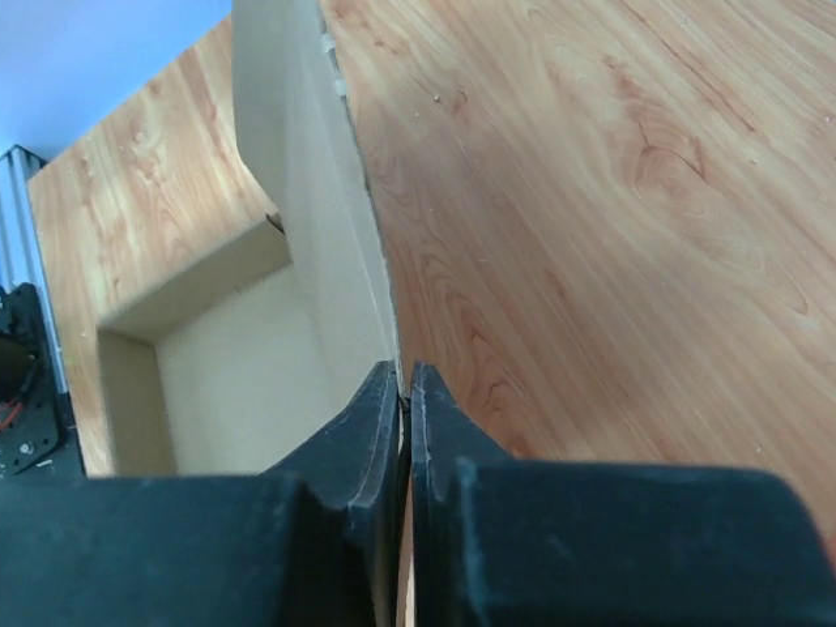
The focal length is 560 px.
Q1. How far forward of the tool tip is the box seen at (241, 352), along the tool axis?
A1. Roughly 19.9 centimeters ahead of the tips.

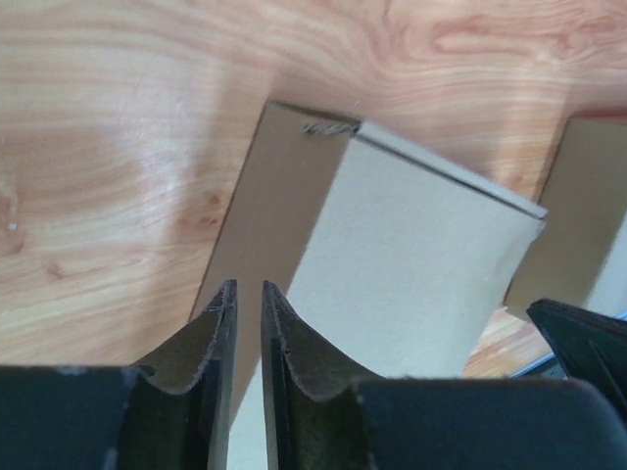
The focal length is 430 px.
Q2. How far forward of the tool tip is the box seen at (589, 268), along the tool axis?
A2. Roughly 12.0 centimeters ahead of the tips.

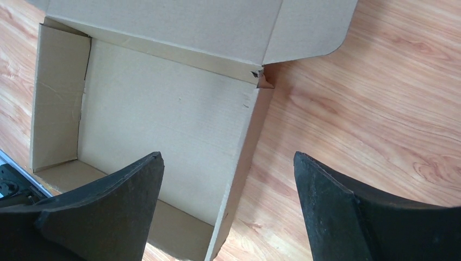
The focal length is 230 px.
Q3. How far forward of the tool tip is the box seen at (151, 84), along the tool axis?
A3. Roughly 14.7 centimeters ahead of the tips.

